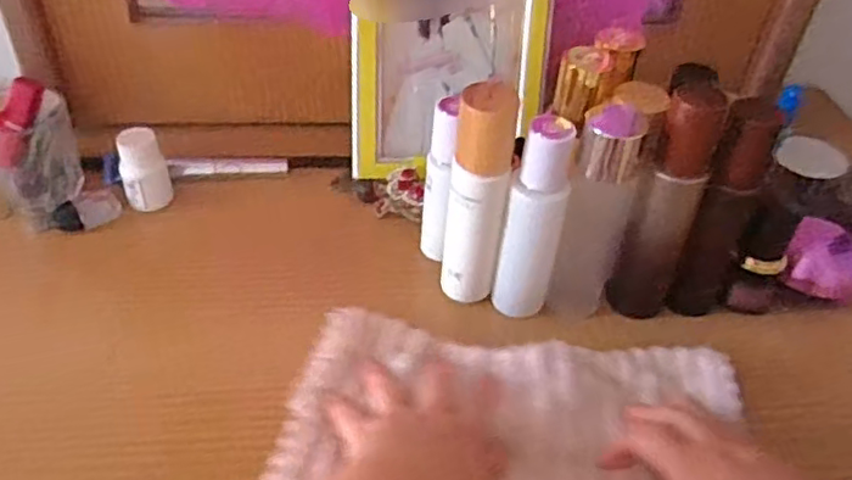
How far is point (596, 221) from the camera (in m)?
0.520
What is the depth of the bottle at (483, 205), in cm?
52.6
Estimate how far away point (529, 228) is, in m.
0.512
